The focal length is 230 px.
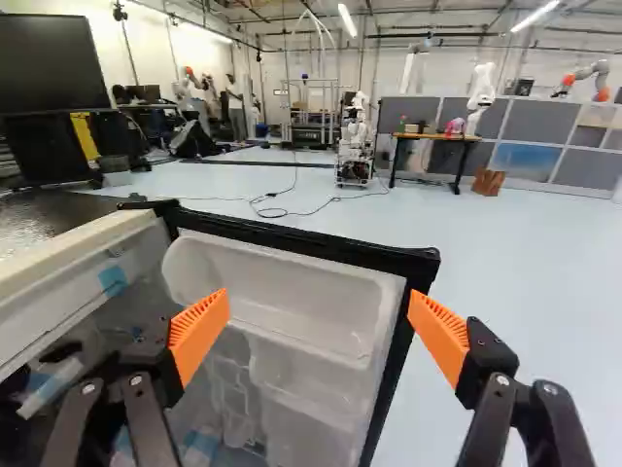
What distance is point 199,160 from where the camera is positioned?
197.73 inches

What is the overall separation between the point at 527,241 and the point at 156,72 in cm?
783.1

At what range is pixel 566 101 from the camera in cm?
283.9

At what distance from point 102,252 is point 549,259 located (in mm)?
2643

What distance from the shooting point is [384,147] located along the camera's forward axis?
3.727 metres

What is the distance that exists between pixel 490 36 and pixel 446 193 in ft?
18.808

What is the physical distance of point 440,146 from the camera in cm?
350.7

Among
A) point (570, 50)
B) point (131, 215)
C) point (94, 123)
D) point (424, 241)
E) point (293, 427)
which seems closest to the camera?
point (131, 215)

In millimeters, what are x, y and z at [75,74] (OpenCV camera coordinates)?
(-2593, -1793, 2321)

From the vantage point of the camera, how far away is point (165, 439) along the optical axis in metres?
0.080

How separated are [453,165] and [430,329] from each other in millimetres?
4160

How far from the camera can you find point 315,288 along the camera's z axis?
37.1 centimetres

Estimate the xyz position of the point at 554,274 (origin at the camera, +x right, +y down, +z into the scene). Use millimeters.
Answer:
(1712, 226, 1663)

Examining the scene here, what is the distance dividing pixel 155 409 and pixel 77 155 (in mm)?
4359

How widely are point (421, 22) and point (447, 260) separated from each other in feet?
24.743

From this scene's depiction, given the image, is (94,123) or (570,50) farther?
(570,50)

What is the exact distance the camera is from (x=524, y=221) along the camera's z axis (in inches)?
97.89

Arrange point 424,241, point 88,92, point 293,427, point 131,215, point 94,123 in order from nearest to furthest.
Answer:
point 131,215
point 293,427
point 424,241
point 88,92
point 94,123

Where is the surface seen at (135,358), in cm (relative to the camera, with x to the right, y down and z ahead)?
(-8.7, 5.4, 10.8)

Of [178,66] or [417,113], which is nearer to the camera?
[417,113]

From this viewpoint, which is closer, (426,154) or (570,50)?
(426,154)

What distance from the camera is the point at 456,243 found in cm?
204.8

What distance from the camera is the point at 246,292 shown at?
1.405 ft
